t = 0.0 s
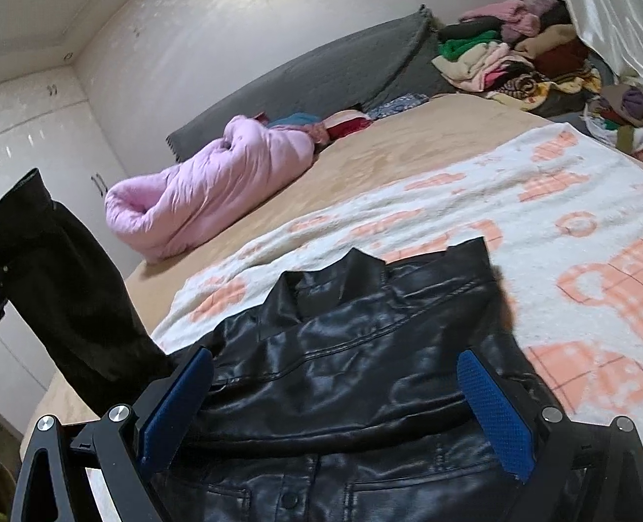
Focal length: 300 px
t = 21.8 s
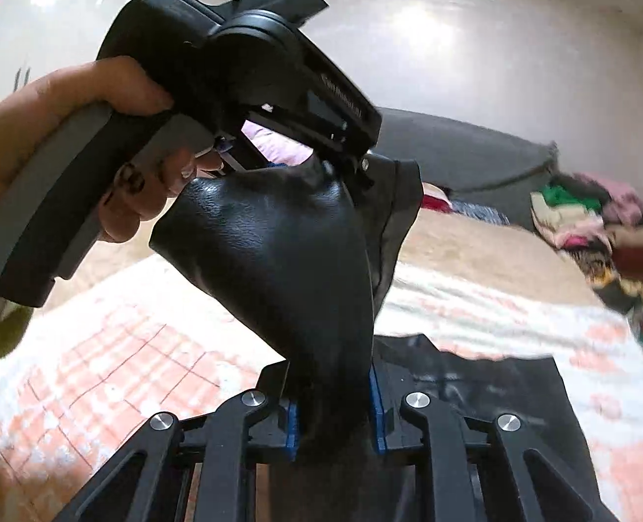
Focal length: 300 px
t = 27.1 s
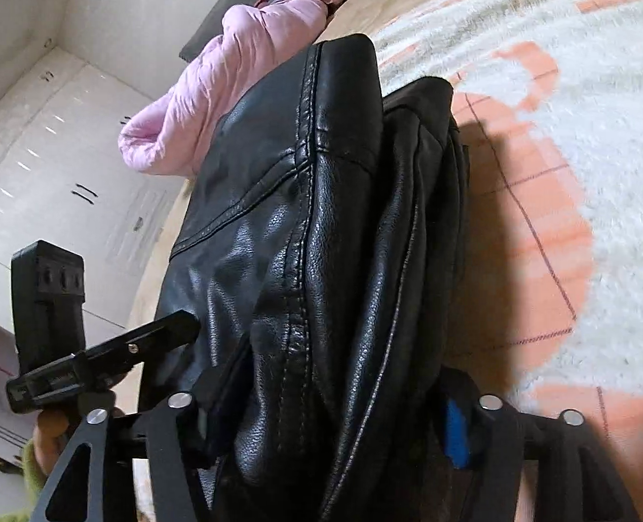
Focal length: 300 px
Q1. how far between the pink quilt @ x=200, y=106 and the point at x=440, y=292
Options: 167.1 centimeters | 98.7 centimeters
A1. 98.7 centimeters

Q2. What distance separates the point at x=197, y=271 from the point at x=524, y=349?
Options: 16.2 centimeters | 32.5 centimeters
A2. 16.2 centimeters

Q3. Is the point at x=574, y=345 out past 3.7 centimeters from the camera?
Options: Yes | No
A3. Yes

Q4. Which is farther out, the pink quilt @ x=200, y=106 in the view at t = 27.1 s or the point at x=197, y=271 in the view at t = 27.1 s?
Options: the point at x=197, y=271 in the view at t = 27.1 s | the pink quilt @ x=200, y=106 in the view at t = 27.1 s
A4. the pink quilt @ x=200, y=106 in the view at t = 27.1 s

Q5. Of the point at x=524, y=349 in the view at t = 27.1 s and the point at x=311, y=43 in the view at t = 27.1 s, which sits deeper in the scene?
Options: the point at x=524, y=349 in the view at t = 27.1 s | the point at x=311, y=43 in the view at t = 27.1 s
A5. the point at x=311, y=43 in the view at t = 27.1 s

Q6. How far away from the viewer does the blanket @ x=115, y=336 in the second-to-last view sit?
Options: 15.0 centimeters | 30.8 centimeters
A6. 30.8 centimeters

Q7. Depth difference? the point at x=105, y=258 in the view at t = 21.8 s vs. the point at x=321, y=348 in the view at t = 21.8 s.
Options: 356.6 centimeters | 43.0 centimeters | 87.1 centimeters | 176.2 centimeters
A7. 43.0 centimeters

